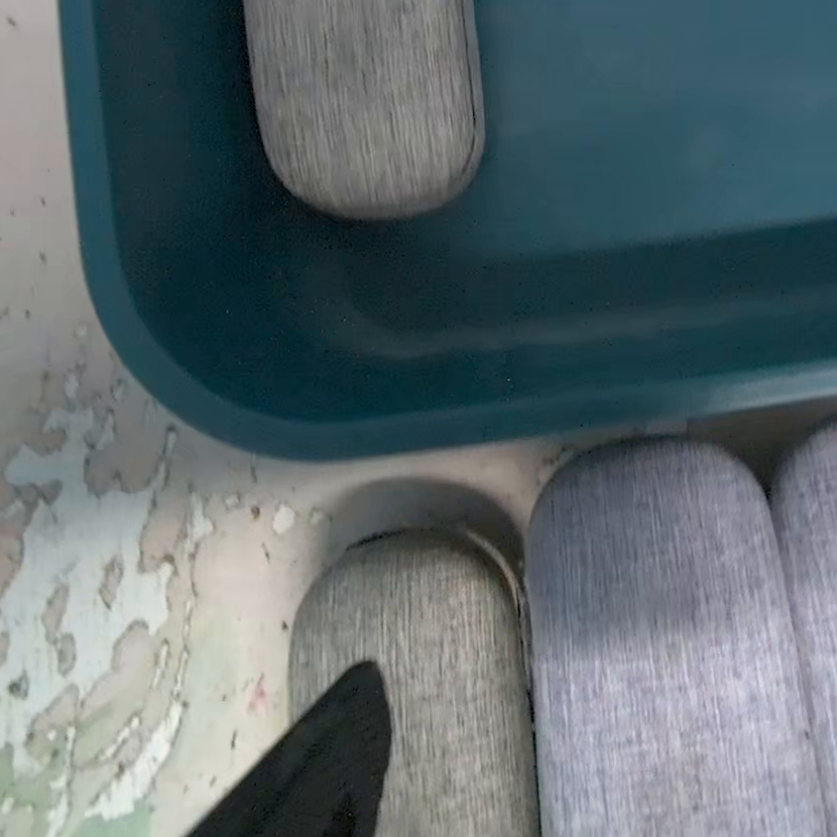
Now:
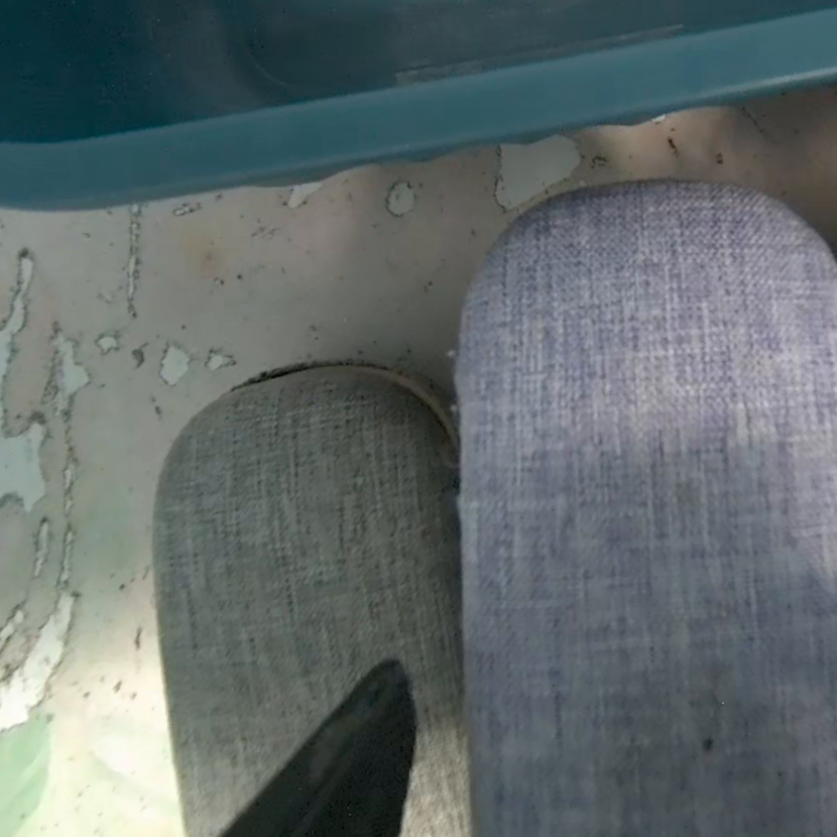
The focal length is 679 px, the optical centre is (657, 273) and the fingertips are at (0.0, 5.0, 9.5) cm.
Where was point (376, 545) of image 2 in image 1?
[464, 670]
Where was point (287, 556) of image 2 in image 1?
[401, 677]
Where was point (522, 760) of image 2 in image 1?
[585, 828]
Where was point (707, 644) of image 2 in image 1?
[691, 745]
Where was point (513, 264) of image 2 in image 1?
[558, 507]
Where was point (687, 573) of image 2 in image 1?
[676, 701]
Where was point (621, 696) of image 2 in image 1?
[641, 781]
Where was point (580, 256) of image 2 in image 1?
[598, 501]
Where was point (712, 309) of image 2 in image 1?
[680, 529]
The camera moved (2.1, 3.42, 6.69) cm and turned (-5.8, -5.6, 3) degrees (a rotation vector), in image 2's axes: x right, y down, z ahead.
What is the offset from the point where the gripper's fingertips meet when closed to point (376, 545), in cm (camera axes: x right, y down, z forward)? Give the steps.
Same point in image 1: (464, 670)
Lens distortion: small
With the camera's turn undone = (464, 670) rotated by (5.8, 5.6, -3) degrees = (560, 583)
Disparity in x = 560 - 376 = 184 px
Pixels from centre = 560 - 657 = -97 px
Depth = (focal length * move right - pixels from centre * move ahead) / disparity = (679 * 2.1 - (-97) * 6.69) / 184 = (1425.9 - (-648.93)) / 184 = 2074.83 / 184 = 11.3 cm
Right of the camera ~ -4.7 cm
Down from the camera ~ 4.2 cm
Offset = (right, down, depth) - fingertips = (-4.7, 4.2, 11.3) - (0.0, 5.0, 9.5) = (-4.7, -0.8, 1.8) cm
If I closed now, would that point be between the fingertips? no
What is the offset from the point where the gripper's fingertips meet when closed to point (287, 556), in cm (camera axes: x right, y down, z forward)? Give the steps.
Same point in image 1: (401, 677)
Lens distortion: small
With the camera's turn undone = (401, 677) rotated by (5.8, 5.6, -3) degrees = (503, 589)
Disparity in x = 503 - 287 = 216 px
Pixels from centre = 503 - 657 = -154 px
Depth = (focal length * move right - pixels from centre * move ahead) / disparity = (679 * 2.1 - (-154) * 6.69) / 216 = (1425.9 - (-1030.26)) / 216 = 2456.16 / 216 = 11.4 cm
Right of the camera ~ -6.2 cm
Down from the camera ~ 4.4 cm
Offset = (right, down, depth) - fingertips = (-6.2, 4.4, 11.4) - (0.0, 5.0, 9.5) = (-6.2, -0.6, 1.9) cm
If I closed now, would that point be between the fingertips? no
